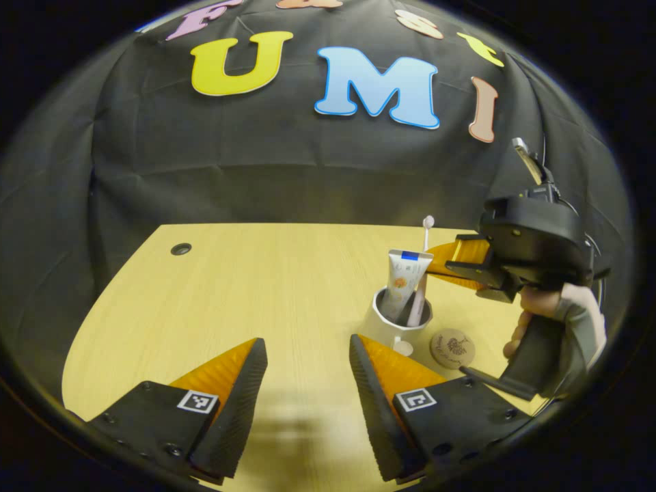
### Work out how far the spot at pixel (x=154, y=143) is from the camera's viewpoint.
About 0.514m.

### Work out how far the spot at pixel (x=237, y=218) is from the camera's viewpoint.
About 0.739m.

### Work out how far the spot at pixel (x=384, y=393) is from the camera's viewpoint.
About 0.078m.

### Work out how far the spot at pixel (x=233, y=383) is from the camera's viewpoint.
About 0.080m.

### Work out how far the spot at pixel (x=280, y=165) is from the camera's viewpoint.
About 0.650m.

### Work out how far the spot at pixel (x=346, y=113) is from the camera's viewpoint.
About 0.567m.

